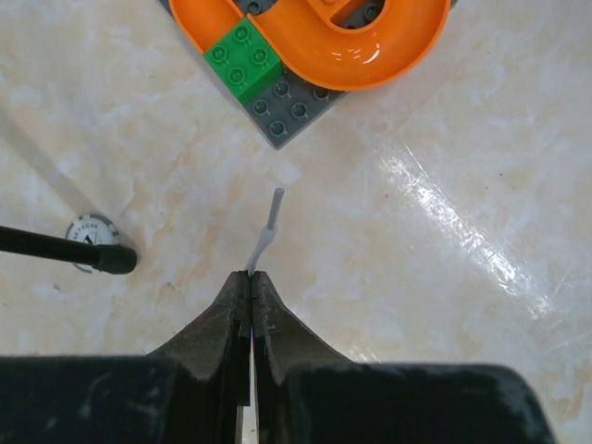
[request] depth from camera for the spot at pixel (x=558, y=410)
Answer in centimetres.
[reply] 23.9
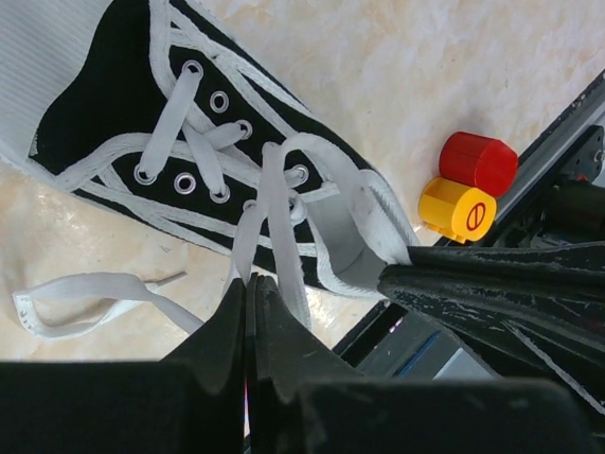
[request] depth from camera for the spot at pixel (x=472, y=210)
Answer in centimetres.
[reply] 37.1
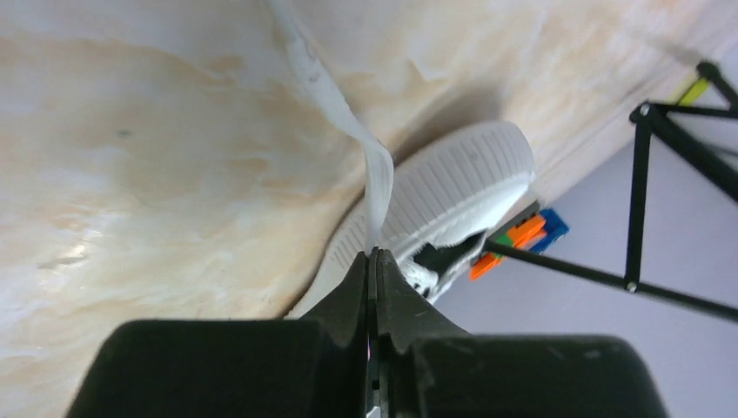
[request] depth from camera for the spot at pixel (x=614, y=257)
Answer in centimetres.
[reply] 69.6
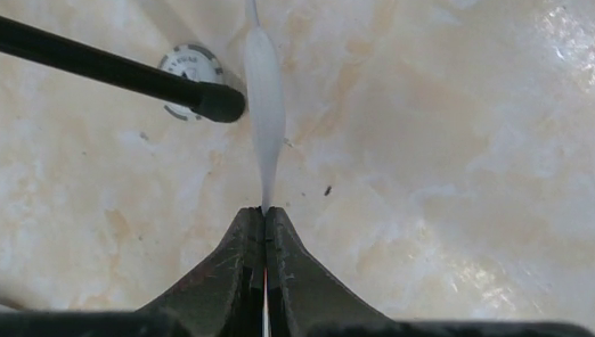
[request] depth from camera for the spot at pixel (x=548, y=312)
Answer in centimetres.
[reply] 22.4
